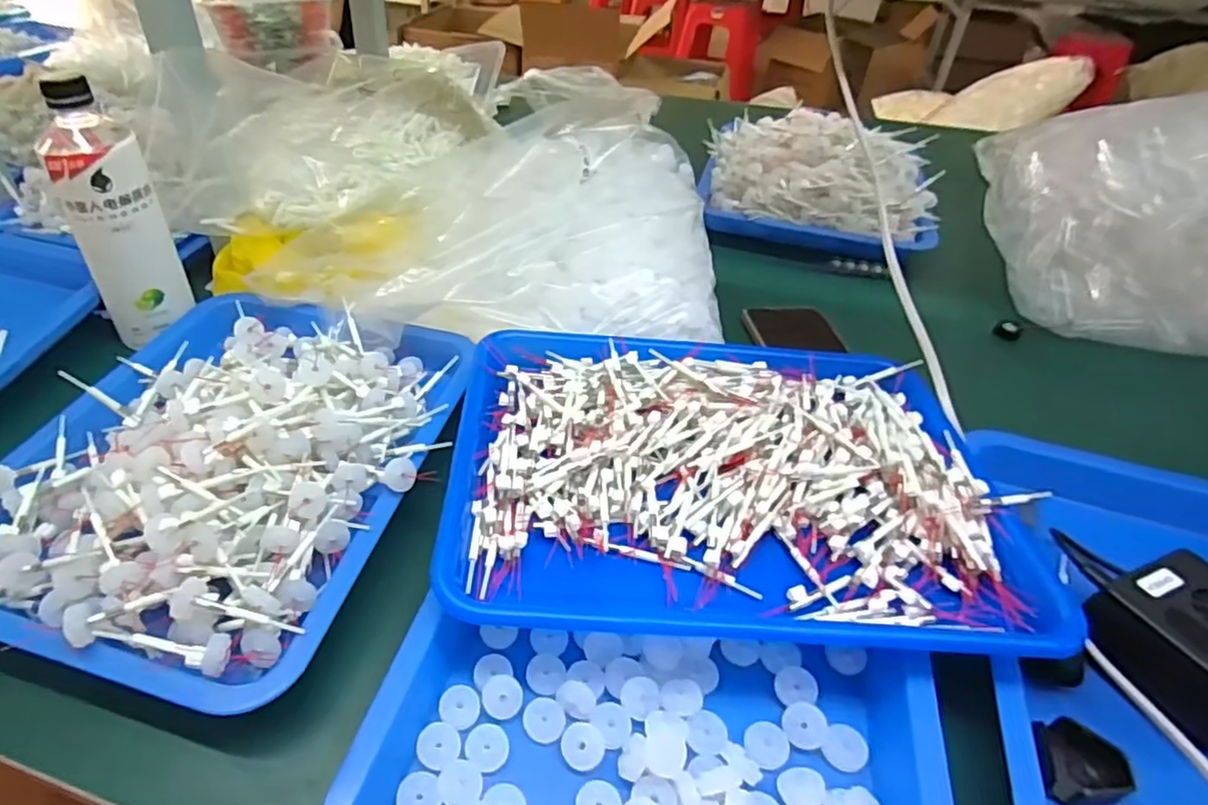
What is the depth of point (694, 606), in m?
0.402
